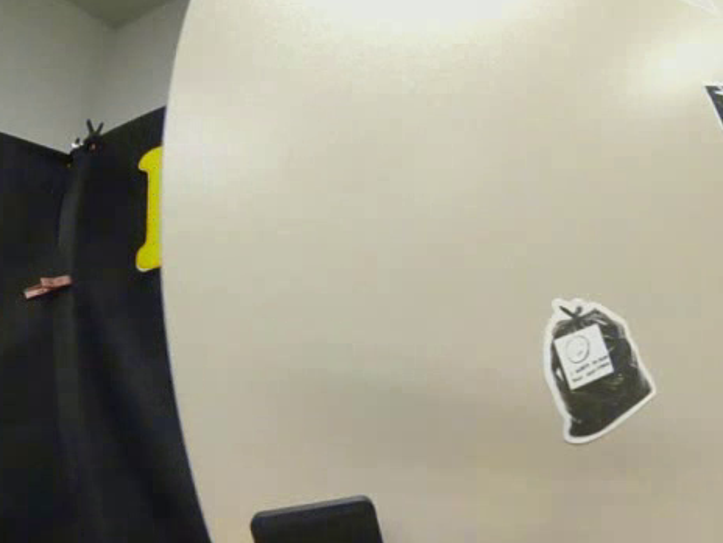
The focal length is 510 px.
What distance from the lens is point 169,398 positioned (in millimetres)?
841

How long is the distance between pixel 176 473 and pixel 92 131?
3.147 ft

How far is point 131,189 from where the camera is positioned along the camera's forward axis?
39.25 inches

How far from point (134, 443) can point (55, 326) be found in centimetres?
34.6

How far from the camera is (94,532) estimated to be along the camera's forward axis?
0.81 meters

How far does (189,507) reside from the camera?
78.0 cm

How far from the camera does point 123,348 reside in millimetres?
895

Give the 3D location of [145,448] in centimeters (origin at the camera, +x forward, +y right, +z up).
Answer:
(83.2, -41.3, -34.2)

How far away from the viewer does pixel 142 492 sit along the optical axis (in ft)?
2.67

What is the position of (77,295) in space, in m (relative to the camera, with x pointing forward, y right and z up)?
(0.965, -0.604, -0.022)

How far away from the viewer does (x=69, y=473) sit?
33.23 inches

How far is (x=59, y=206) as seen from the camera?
1.07 m

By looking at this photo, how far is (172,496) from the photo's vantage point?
79.4cm

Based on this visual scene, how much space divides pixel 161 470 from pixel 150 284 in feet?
1.26

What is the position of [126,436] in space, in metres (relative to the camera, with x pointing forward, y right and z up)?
(0.850, -0.458, -0.321)

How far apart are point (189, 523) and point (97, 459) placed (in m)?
0.25
